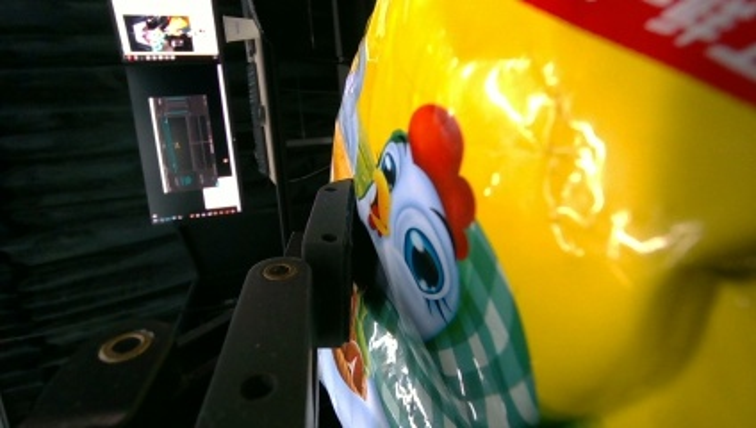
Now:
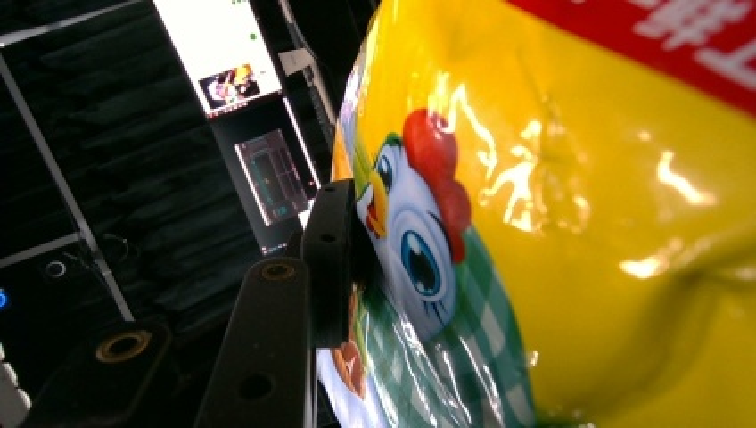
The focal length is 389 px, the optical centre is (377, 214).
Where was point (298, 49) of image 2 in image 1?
[246, 18]
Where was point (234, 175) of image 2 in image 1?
[140, 130]
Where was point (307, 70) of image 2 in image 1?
[250, 43]
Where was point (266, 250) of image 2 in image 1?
[157, 219]
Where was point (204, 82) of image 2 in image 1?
[129, 19]
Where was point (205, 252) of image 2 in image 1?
[83, 206]
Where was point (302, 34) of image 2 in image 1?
[252, 4]
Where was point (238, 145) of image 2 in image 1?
[153, 98]
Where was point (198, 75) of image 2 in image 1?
[125, 10]
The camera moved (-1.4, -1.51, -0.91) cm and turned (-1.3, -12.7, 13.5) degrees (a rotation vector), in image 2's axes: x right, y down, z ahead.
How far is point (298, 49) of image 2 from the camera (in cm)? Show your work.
Same point in image 1: (246, 18)
Lens distortion: small
Corrected for the turn = (246, 18) rotated by (1.3, 12.7, -13.5) degrees = (295, 43)
Shift in y = 43 - 49 = -6 px, too small to triangulate
Estimated depth: about 136.6 cm
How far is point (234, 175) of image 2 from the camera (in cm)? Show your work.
Same point in image 1: (140, 130)
Lens distortion: small
Corrected for the turn = (140, 130) rotated by (1.3, 12.7, -13.5) degrees = (232, 172)
Shift in y = 172 - 175 = -3 px, too small to triangulate
Estimated depth: about 177.5 cm
